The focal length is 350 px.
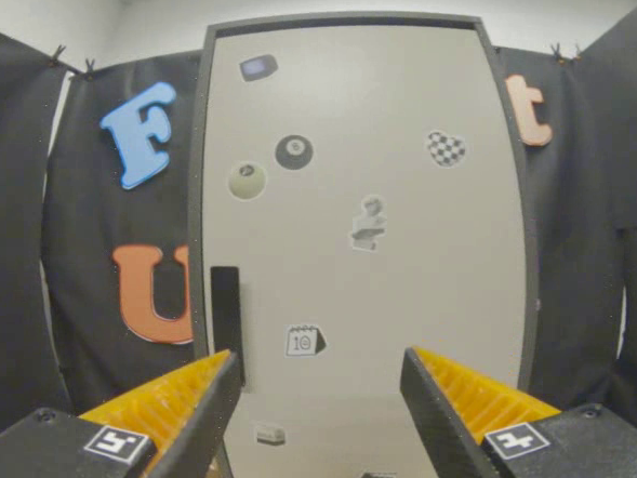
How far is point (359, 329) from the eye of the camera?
1.129 ft

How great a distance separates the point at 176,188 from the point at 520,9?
1.909 m

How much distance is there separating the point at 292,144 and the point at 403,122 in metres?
0.122

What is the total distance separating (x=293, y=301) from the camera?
13.88 inches

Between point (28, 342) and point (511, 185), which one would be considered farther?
point (28, 342)

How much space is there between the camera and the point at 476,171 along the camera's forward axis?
337 mm

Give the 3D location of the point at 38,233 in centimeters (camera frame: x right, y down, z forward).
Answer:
(-85.9, -1.1, 84.1)

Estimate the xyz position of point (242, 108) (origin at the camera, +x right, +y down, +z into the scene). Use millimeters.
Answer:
(-86, -170, 372)

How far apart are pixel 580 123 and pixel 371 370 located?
1.054 meters

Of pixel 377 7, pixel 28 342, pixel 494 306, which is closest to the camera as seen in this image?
pixel 494 306

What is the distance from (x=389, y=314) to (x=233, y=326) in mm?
157

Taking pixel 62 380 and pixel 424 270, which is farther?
pixel 62 380

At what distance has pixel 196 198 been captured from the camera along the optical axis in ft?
1.225

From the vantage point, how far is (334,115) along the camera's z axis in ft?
1.175

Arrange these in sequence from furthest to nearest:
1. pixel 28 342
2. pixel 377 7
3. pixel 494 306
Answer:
1. pixel 377 7
2. pixel 28 342
3. pixel 494 306

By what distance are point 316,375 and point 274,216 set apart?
0.196 m

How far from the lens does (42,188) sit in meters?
0.864

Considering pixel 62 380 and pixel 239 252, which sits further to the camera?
pixel 62 380

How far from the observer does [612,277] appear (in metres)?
0.787

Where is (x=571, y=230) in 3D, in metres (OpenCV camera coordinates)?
(0.724, -0.018, 0.828)

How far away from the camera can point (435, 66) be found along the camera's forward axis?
34.7 centimetres

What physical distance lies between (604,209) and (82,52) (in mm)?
2454

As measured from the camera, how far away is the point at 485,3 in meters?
1.257
